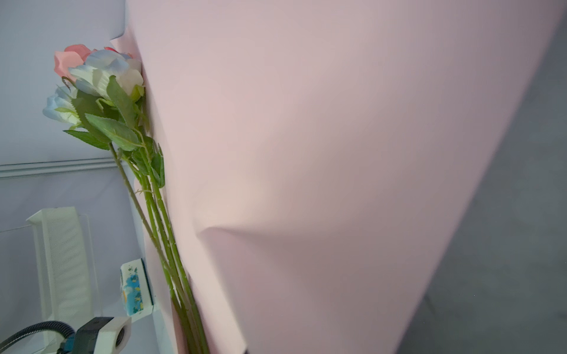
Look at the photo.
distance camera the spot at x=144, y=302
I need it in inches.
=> Its depth is about 22.0 in.
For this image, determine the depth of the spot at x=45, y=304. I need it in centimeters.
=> Its depth is about 46.0 cm.
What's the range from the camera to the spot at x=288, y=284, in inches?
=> About 3.9 in from the camera.
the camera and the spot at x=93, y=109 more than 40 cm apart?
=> No.
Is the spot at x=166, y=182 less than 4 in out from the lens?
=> No.
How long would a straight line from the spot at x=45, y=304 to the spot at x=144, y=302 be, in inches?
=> About 7.8 in.
